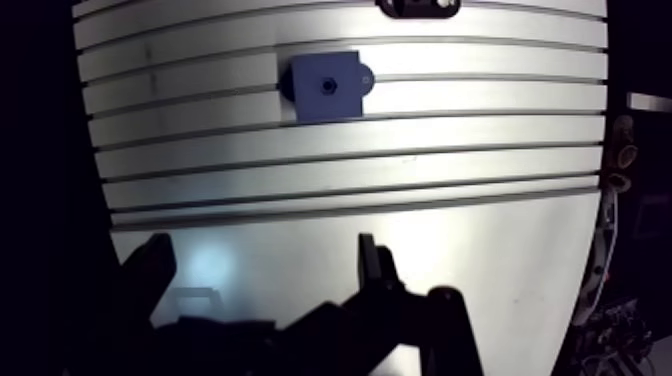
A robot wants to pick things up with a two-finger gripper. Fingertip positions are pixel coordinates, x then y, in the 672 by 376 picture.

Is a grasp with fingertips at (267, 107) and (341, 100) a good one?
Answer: No

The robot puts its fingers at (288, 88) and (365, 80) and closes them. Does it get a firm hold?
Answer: Yes

